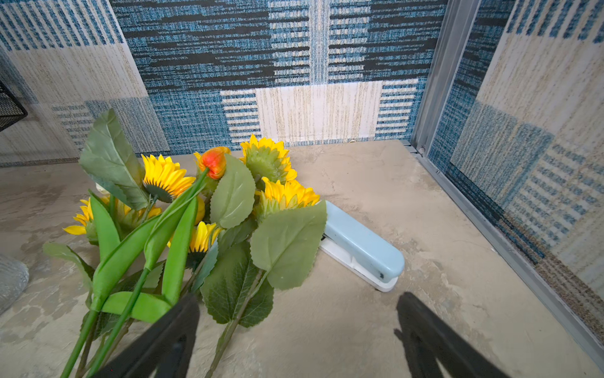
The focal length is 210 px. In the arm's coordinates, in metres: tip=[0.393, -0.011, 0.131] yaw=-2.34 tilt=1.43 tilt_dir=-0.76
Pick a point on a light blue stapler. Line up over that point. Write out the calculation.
Light blue stapler: at (363, 248)
Going straight down, the gripper lands: below the picture
Error right in the picture: about 0.058 m
Error up in the picture: about 0.092 m
Picture right, in the arm's axes = (cos(yaw), sin(yaw)) = (cos(-2.34), sin(-2.34)) = (-0.696, -0.718)
Picture up, in the arm's axes = (-sin(yaw), cos(yaw)) = (0.718, -0.696)
Move = error right * picture right + error up * picture up = 0.058 * (-0.696, -0.718) + 0.092 * (0.718, -0.696) = (0.026, -0.106) m
Goal = tip + move = (0.393, -0.011) + (0.026, -0.106) = (0.419, -0.117) m
Length of the move = sqrt(0.026^2 + (-0.106)^2) = 0.109 m
Lined up to begin with (within 0.02 m)? 0.109 >= 0.02, so no
